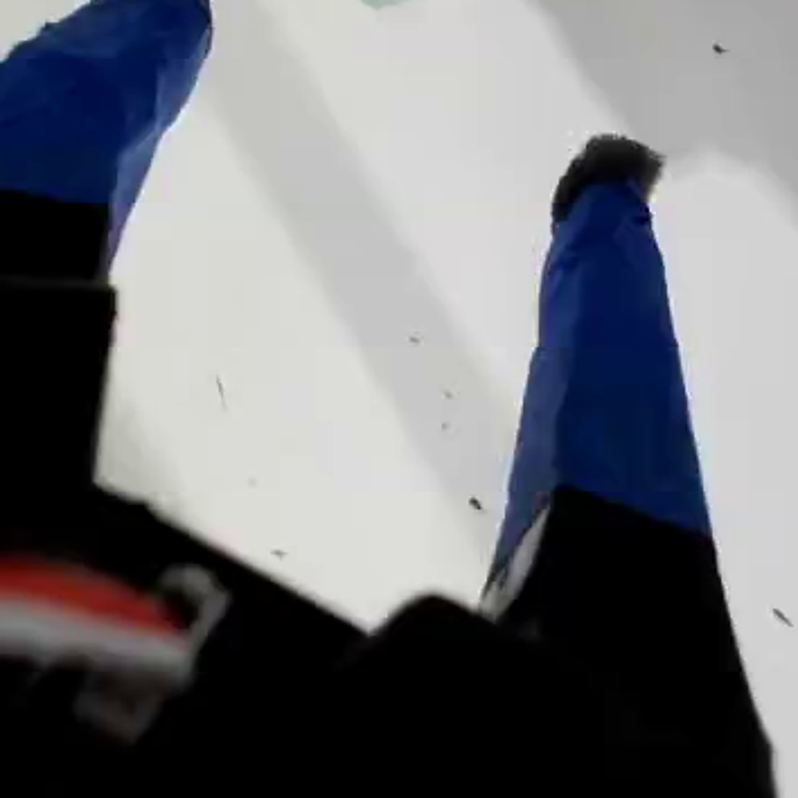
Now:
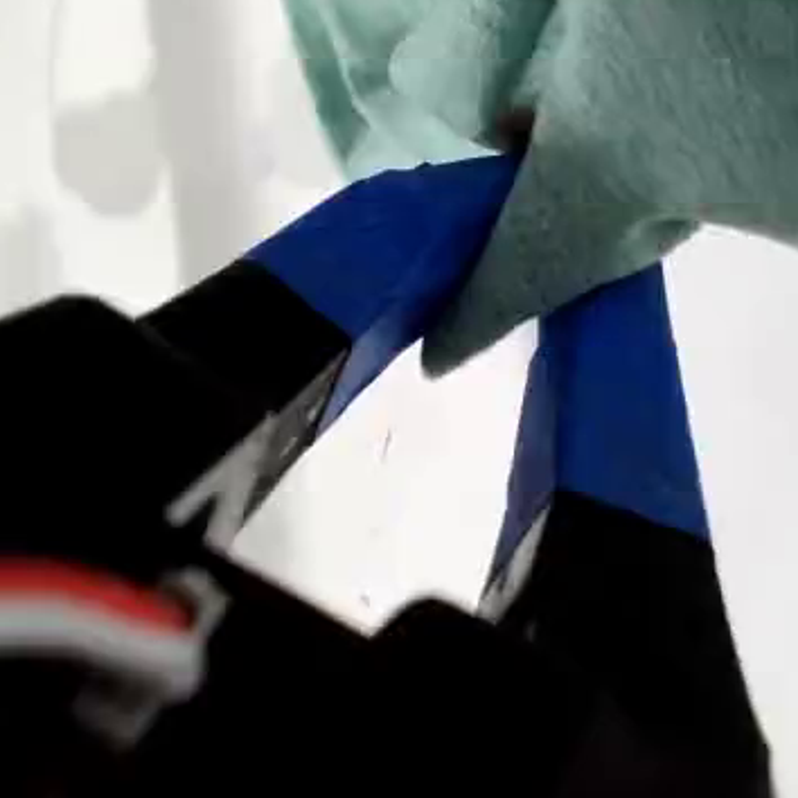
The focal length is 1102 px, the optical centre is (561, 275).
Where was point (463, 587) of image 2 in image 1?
[373, 526]
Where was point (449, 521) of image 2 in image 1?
[327, 465]
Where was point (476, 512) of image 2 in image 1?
[343, 444]
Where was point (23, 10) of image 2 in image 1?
out of view
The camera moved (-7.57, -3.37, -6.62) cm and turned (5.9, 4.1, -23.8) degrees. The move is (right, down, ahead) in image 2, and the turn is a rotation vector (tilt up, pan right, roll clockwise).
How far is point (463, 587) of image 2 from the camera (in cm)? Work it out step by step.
In image 1: (373, 526)
Lens distortion: small
With the camera's turn undone = (373, 526) rotated by (-5.9, -4.1, 23.8) degrees = (173, 532)
Shift in x = 173 - 463 = -290 px
Pixels from centre = 173 - 561 = -388 px
Depth = (focal length · move right - pixels from centre · move ahead) / shift = (1102 · (-7.57) - (-388) · (-6.62)) / (-290) = (-8342.14 - 2568.56) / (-290) = -10910.7 / (-290) = 37.6 cm
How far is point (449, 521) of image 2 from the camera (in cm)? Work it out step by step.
In image 1: (327, 465)
Lens distortion: small
With the camera's turn undone = (327, 465) rotated by (-5.9, -4.1, 23.8) degrees = (157, 453)
Shift in x = 157 - 449 = -292 px
Pixels from centre = 157 - 561 = -404 px
Depth = (focal length · move right - pixels from centre · move ahead) / shift = (1102 · (-7.57) - (-404) · (-6.62)) / (-292) = (-8342.14 - 2674.48) / (-292) = -11016.62 / (-292) = 37.7 cm
